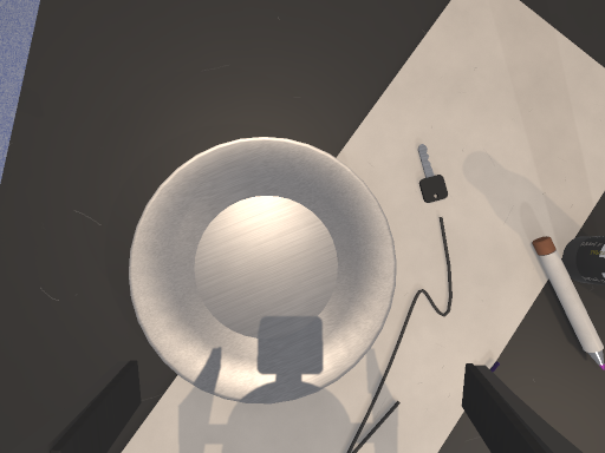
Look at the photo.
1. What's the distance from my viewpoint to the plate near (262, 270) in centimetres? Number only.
30.4
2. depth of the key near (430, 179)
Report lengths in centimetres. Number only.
32.2
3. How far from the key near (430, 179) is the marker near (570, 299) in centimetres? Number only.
16.5
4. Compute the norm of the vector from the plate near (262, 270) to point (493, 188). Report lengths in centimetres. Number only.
22.8
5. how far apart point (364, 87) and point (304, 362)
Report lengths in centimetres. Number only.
25.1
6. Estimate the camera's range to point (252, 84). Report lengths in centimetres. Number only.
31.7
